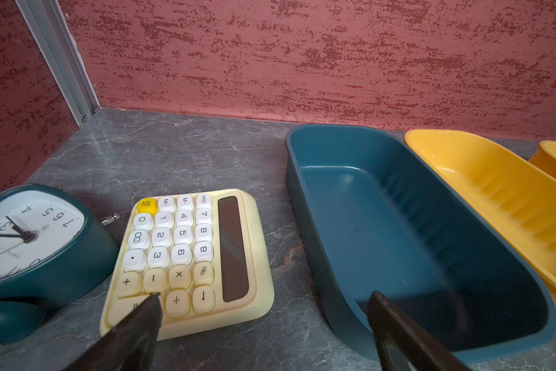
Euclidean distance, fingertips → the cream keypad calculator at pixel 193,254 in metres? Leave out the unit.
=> 0.108
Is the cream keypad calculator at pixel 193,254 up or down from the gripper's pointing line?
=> down
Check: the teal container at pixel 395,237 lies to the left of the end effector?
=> no
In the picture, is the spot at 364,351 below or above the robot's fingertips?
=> below
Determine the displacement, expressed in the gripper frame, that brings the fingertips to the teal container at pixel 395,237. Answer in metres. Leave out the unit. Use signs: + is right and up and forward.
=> (0.153, -0.073, 0.129)
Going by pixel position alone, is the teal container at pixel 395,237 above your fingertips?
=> yes
